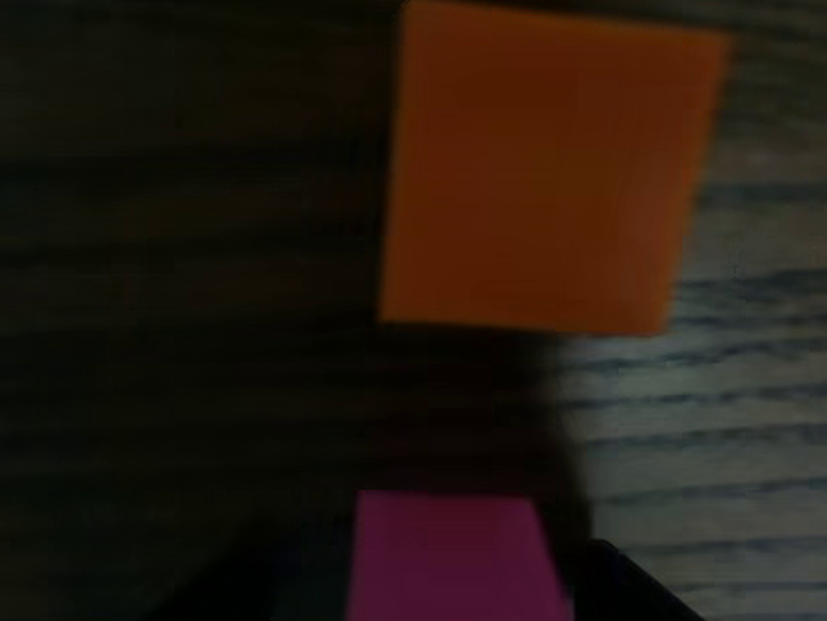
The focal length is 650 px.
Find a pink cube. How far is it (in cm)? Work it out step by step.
Position in the image: (455, 588)
Edges: (347, 592), (569, 603)
Apparent span = √((569 − 347)² + (603 − 592)²) = 222 px
Physical span ≈ 2.6 cm
Distance from the camera = focal length × physical span ÷ apparent span = 650 × 2.6 ÷ 222 = 7.6 cm
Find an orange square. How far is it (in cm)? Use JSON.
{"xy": [554, 161], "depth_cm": 5.2}
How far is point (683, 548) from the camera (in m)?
0.099
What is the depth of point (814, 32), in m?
0.075
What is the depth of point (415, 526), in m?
0.087
